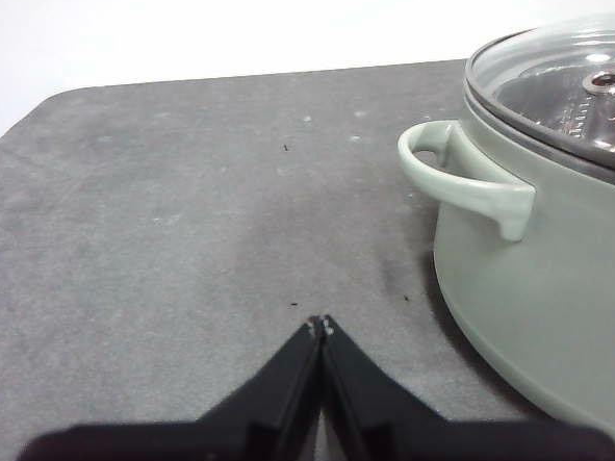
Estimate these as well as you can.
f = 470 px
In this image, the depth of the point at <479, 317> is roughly 23.0 cm.
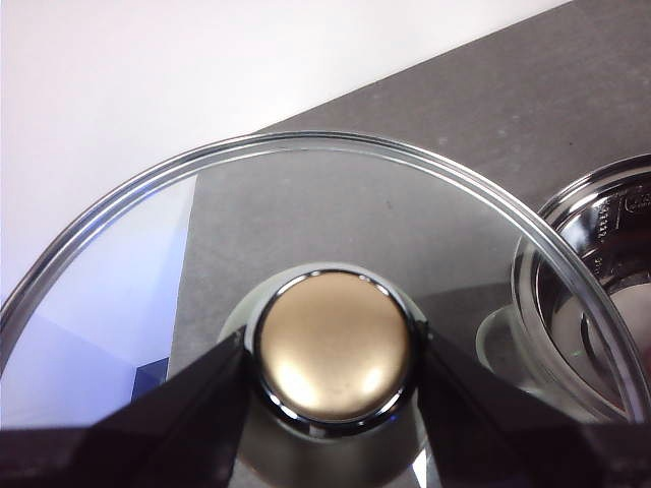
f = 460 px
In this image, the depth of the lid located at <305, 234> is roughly 68.3 cm.
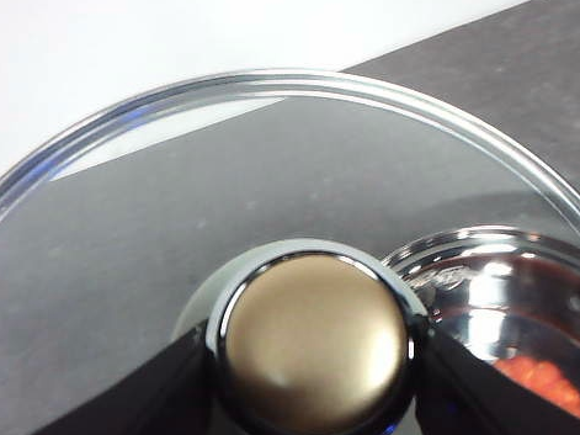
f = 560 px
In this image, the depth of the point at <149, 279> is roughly 66.5 cm.
